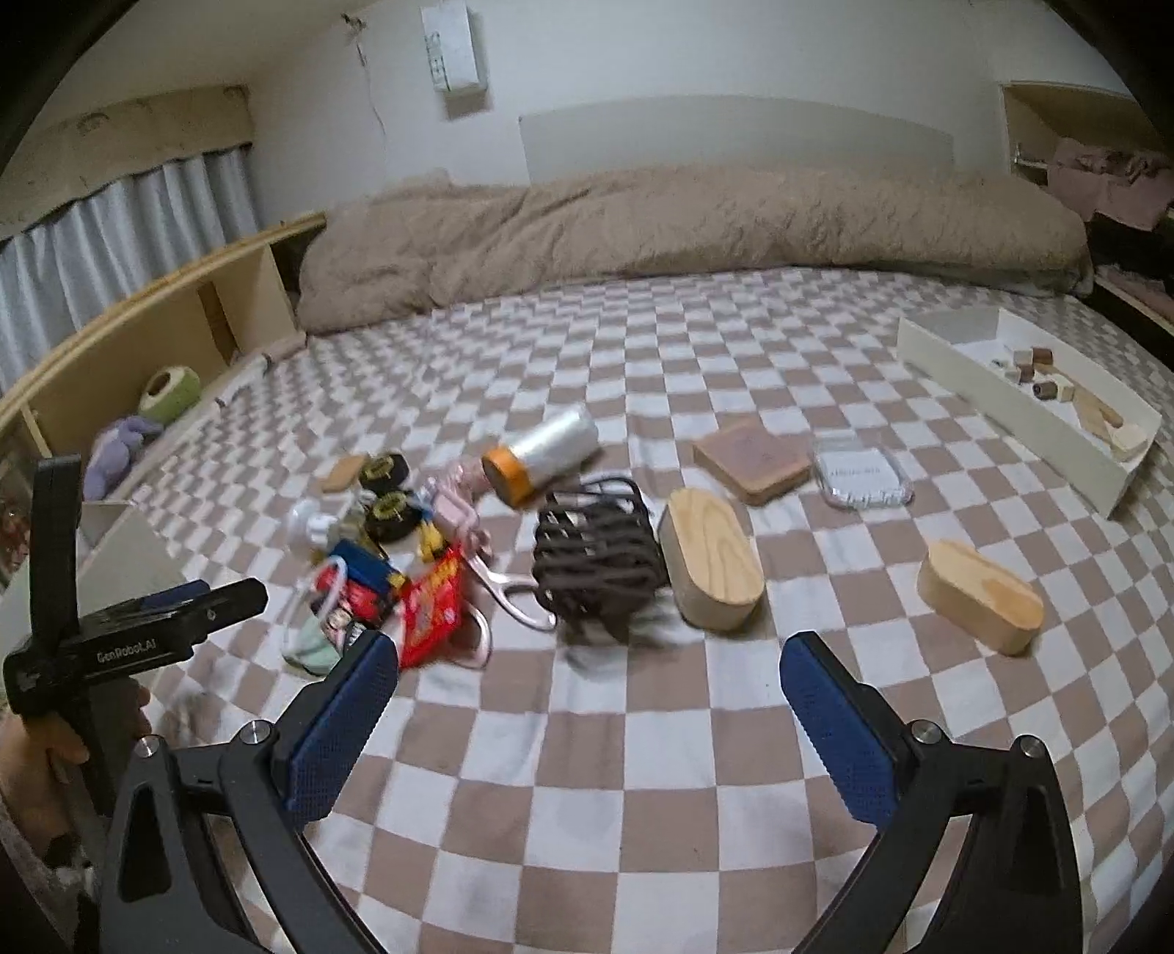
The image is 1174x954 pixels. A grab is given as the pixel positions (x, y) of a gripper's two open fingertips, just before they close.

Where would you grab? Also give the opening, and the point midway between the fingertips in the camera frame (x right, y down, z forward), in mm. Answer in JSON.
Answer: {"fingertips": [[352, 492], [415, 458]], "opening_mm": 69, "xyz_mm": [-194, -29, 395]}

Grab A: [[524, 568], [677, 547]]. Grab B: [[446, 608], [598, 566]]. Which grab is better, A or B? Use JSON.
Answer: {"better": "A", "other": "finger_hits_object"}

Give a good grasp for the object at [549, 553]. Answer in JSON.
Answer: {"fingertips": [[527, 569], [674, 547]]}

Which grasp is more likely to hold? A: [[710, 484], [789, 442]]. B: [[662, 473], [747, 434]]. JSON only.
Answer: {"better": "A", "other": "finger_hits_object"}

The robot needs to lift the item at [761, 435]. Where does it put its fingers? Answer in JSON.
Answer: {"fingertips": [[706, 481], [790, 443]]}

